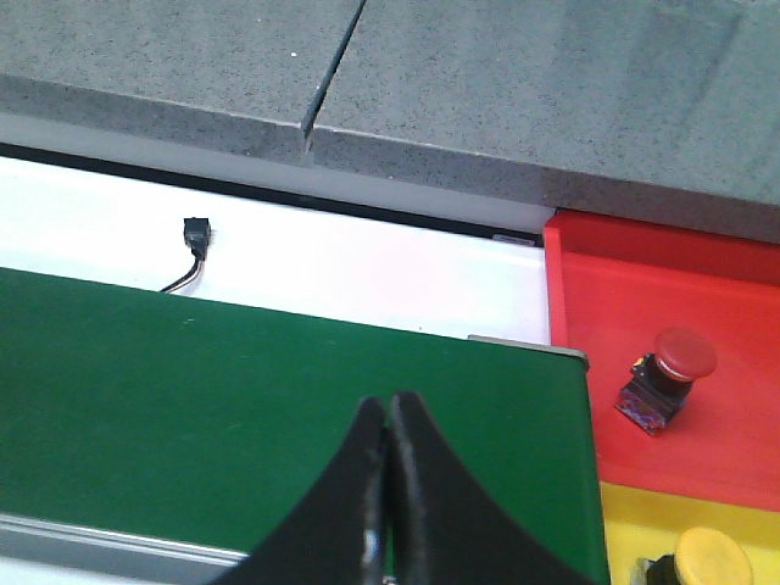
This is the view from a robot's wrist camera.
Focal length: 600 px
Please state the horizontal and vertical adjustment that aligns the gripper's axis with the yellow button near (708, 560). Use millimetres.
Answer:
155 millimetres right, 164 millimetres down.
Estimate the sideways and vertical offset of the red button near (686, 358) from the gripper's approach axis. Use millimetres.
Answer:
184 millimetres right, 110 millimetres down.
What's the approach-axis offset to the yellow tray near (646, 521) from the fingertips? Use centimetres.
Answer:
21 centimetres.
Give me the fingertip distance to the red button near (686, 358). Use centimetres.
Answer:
32 centimetres.
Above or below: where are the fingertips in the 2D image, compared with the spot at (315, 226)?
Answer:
Below.
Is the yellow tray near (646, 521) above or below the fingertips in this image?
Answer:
Below.
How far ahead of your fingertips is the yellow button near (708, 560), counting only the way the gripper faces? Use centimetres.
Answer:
13 centimetres.
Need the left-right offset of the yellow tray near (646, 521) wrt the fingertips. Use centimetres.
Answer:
16 centimetres right.
